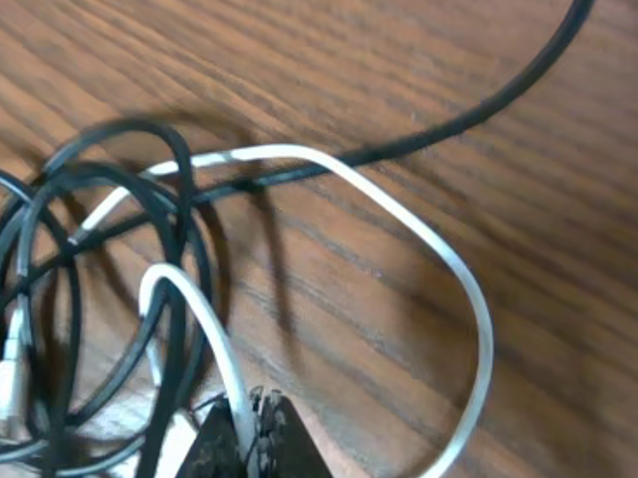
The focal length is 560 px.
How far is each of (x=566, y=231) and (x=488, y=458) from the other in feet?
0.207

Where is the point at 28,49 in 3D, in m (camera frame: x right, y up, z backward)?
(-0.102, 0.067, -0.186)

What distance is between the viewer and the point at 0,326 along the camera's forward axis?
6.69 inches

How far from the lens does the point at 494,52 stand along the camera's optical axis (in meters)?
0.166

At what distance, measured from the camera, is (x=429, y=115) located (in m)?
0.166

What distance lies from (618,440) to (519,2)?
0.391 feet

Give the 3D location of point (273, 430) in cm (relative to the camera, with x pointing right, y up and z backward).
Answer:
(-0.7, -2.9, -8.6)

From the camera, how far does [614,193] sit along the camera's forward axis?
6.21 inches

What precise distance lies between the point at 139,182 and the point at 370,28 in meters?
0.083

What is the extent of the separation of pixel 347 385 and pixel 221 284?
0.047 meters

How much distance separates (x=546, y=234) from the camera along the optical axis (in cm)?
15.8

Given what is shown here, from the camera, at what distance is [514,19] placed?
166 mm

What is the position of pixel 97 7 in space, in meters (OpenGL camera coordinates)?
(-0.075, 0.079, -0.184)

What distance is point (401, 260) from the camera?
162 millimetres

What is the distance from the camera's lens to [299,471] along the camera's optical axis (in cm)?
7.1

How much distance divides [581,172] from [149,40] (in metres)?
0.135

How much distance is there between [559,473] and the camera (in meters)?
0.151

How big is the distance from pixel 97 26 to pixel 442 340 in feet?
0.489

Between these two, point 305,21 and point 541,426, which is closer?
point 541,426
